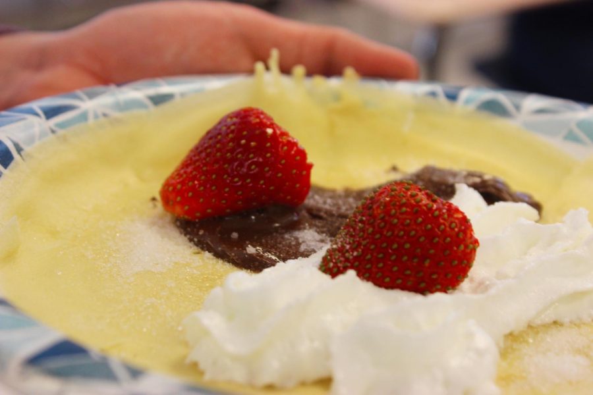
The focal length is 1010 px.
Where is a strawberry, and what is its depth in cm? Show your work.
Position in the image: (405, 241)
Opposite edges: (333, 241), (478, 241)
Apparent size = 478 - 333 = 145 px
Physical size ≈ 3.2 cm
Distance = focal length · physical size / apparent size = 1010 · 3.2 / 145 = 22.3 cm
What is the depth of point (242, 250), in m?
0.252
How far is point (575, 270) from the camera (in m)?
0.238
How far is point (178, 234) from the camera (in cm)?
26.4
